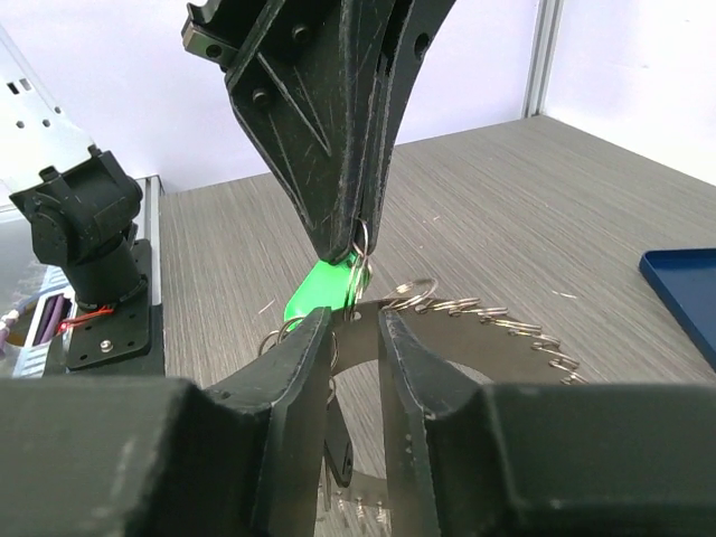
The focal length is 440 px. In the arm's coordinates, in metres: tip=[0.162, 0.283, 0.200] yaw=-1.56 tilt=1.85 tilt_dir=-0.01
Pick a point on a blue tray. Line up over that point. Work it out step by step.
Blue tray: at (682, 274)
Where the gripper would land: below the image
Offset right in the image ≈ 0.319 m
Offset up in the image ≈ 0.242 m
Image right, in the arm's axes = (cos(yaw), sin(yaw)) = (cos(-1.56), sin(-1.56)) = (0.011, -1.000)
Image up, in the arm's axes = (-sin(yaw), cos(yaw)) = (1.000, 0.011)
Move = offset right · image right + offset up · image up = 0.319 · (0.011, -1.000) + 0.242 · (1.000, 0.011) = (0.246, -0.316) m
New position = tip + move = (0.162, 0.283) + (0.246, -0.316) = (0.408, -0.033) m
Distance to move = √(0.246² + (-0.316)²) = 0.400 m
Lined up before the move (within 0.02 m)? 0.400 ≥ 0.02, so no
